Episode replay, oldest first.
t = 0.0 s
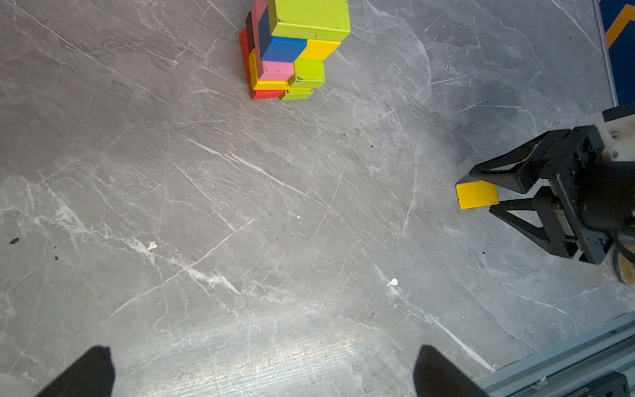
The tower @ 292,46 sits 23.9 cm from the camera.
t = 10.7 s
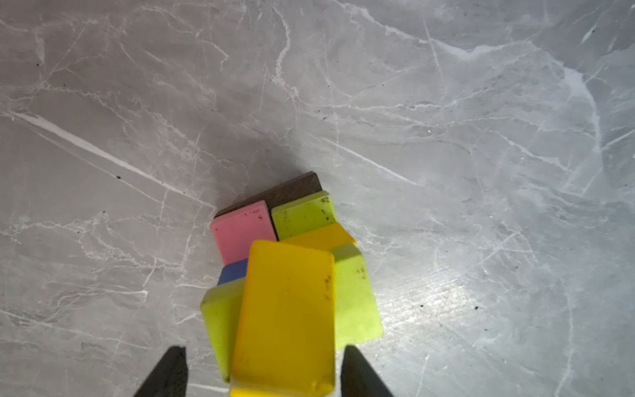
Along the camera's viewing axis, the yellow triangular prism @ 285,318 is 9.3 cm out.
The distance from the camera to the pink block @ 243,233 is 15.1 cm.
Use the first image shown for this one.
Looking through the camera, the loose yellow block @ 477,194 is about 40.6 cm away.
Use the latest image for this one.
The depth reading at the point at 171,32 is 17.1 cm.
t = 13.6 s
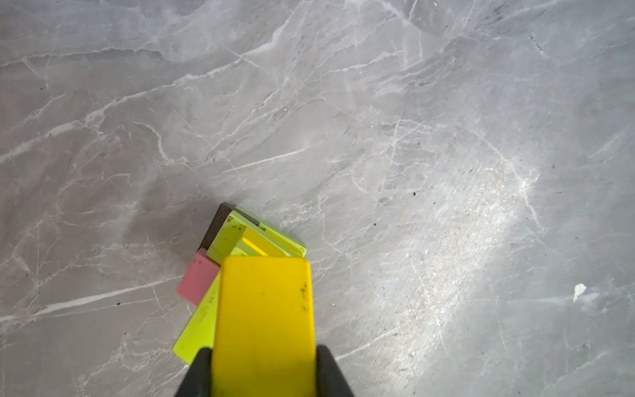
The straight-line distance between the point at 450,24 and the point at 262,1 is 13.7 cm.
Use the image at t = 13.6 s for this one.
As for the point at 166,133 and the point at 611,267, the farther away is the point at 611,267.
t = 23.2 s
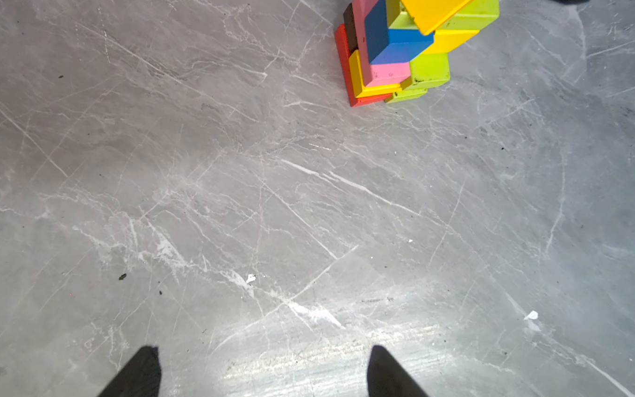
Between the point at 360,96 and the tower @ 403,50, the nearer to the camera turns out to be the tower @ 403,50.
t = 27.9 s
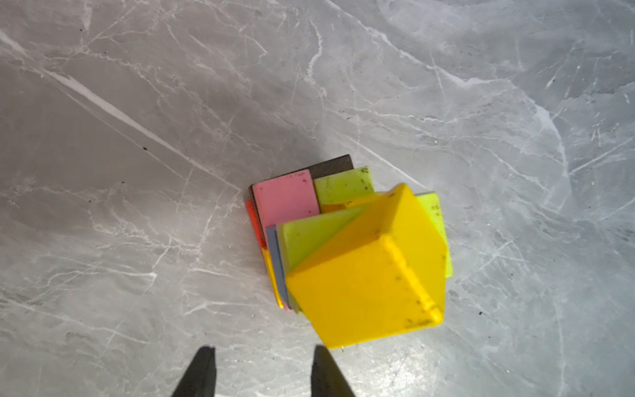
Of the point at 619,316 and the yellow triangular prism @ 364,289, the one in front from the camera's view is the yellow triangular prism @ 364,289.
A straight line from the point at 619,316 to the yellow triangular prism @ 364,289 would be 27.3 cm long.
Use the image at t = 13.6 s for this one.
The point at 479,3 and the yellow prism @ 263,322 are 26.0 cm apart.
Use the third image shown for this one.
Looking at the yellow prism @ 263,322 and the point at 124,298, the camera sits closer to the yellow prism @ 263,322.
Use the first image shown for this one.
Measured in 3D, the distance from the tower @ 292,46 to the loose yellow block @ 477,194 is 28.2 cm.
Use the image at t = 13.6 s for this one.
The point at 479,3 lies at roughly 24.5 cm from the camera.
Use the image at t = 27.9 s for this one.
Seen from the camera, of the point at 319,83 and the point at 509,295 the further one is the point at 509,295.
